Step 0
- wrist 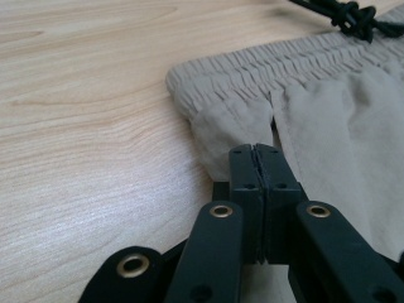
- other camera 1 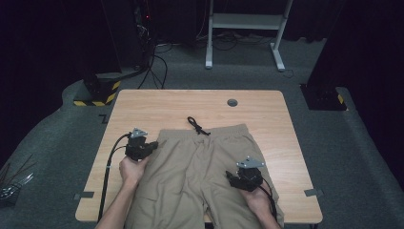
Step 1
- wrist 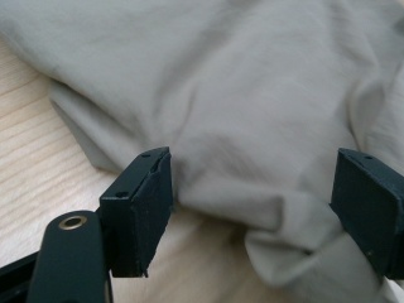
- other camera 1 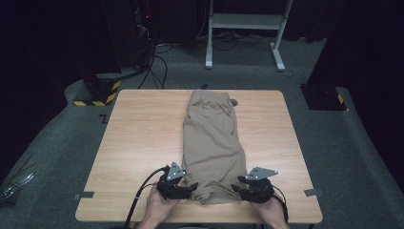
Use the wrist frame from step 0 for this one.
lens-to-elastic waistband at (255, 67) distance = 18.4cm
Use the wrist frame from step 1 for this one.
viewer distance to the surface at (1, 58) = 17.8cm
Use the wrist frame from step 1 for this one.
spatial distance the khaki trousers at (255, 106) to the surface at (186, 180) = 5.8cm
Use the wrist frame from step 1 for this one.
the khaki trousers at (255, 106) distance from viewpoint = 13.6cm
